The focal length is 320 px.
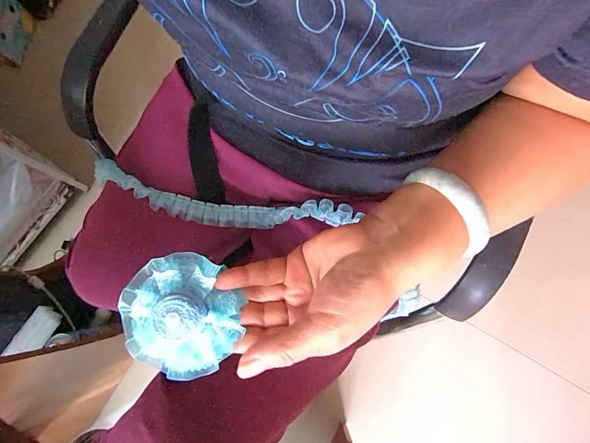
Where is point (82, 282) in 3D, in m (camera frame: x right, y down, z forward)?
(-0.284, 0.081, 0.435)

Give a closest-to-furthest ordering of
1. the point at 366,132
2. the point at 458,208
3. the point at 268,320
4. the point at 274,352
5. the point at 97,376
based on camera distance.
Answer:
the point at 274,352 → the point at 458,208 → the point at 268,320 → the point at 366,132 → the point at 97,376

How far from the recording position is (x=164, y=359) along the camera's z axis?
0.696 feet

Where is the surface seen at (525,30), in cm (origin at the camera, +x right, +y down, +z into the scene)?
(10.4, -8.6, 14.6)

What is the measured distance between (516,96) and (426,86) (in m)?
0.083

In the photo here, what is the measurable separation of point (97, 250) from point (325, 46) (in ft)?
1.317

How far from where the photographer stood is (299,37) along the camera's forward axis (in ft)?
0.641

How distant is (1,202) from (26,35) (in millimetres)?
671

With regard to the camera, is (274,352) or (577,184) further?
(577,184)

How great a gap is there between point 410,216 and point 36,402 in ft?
2.222

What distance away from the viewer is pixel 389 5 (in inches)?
6.60

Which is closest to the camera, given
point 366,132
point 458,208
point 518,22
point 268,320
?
point 518,22

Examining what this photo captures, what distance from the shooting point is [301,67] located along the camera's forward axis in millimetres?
201

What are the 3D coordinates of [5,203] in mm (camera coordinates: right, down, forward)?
(-709, -44, 795)

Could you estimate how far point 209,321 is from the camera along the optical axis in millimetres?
209

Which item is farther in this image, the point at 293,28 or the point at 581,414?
the point at 581,414

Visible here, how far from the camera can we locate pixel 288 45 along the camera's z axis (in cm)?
19.8

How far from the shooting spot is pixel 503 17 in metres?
0.148

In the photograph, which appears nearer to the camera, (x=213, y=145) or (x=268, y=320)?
(x=268, y=320)

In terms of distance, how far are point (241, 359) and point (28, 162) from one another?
913mm

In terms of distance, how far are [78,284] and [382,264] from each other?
0.421 meters

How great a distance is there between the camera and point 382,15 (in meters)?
0.172

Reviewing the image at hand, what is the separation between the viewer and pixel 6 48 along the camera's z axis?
101.1cm
